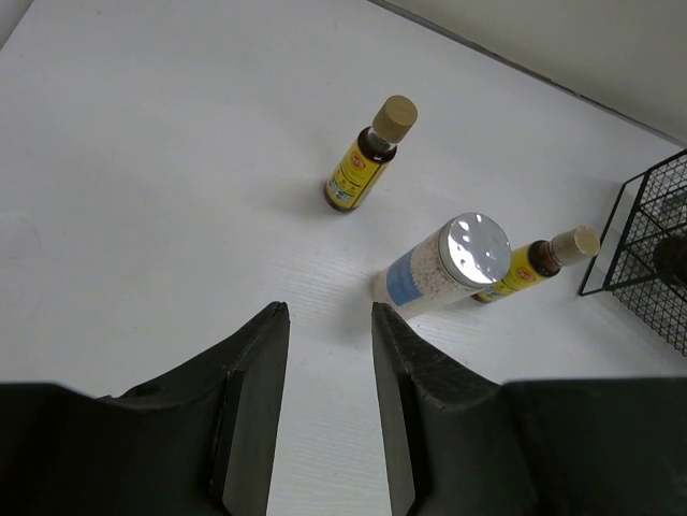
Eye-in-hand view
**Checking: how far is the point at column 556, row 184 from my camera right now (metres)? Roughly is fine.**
0.57

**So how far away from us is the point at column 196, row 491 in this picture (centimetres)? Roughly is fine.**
6

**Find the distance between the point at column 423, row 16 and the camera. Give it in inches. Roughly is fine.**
23

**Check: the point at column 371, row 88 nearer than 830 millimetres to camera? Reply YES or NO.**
YES.

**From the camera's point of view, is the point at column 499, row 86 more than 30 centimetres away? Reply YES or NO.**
YES.

